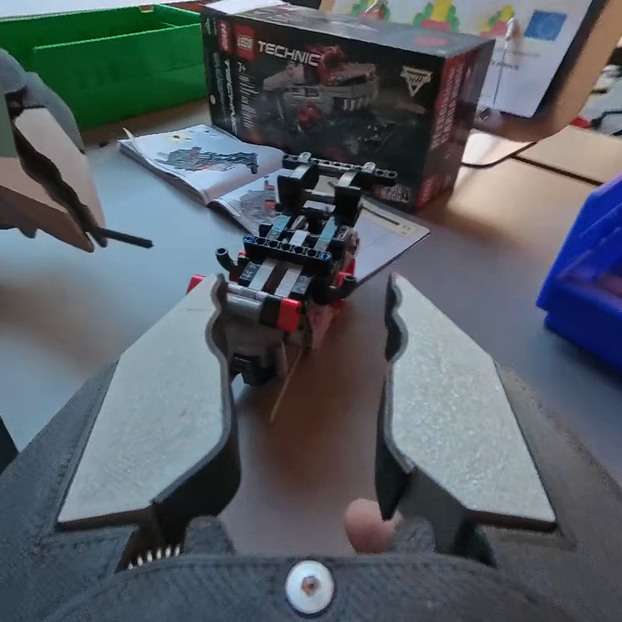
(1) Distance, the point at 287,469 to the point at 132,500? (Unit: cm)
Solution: Straight line: 16.5 centimetres.
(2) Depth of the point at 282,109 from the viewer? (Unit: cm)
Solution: About 45.4 centimetres from the camera.
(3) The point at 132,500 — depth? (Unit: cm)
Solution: About 6.3 centimetres.
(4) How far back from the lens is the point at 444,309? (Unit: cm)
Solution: Around 31.0 centimetres.
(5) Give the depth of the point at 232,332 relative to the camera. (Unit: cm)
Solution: It's about 20.1 centimetres away.
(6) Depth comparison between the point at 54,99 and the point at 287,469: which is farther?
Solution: The point at 54,99 is further.
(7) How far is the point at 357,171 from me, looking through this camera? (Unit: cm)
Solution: Looks like 26.7 centimetres.
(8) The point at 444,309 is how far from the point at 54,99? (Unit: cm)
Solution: roughly 31.4 centimetres
